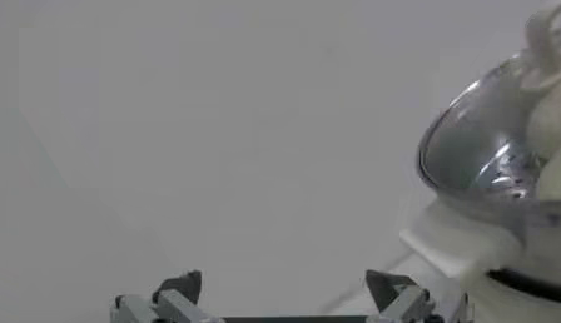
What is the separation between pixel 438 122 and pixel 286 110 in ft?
0.762

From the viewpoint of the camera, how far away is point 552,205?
0.207 meters

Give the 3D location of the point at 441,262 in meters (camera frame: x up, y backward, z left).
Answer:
(-0.065, -0.267, -0.104)

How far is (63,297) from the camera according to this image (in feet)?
1.867

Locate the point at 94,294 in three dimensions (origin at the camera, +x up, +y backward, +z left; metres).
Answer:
(-0.193, -0.575, 0.270)

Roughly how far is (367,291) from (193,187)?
309 mm

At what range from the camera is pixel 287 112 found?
22.59 inches

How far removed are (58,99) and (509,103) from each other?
0.524m

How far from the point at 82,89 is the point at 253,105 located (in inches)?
8.89

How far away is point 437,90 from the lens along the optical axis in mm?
596

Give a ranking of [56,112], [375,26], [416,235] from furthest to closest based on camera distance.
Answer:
1. [375,26]
2. [56,112]
3. [416,235]

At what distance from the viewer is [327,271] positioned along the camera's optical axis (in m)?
0.621

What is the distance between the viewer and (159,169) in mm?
561

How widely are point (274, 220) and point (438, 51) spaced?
0.331 m

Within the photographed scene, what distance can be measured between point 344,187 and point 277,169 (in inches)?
4.07

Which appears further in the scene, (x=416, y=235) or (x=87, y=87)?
(x=87, y=87)

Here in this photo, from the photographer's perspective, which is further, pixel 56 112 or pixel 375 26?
pixel 375 26

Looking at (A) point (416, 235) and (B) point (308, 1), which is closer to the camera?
(A) point (416, 235)

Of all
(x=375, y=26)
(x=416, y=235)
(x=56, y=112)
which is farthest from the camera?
(x=375, y=26)

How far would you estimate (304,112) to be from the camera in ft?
1.894

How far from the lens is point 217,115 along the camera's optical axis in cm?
56.1

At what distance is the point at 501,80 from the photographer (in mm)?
405

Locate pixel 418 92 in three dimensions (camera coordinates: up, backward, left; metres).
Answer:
(0.097, -0.595, -0.195)
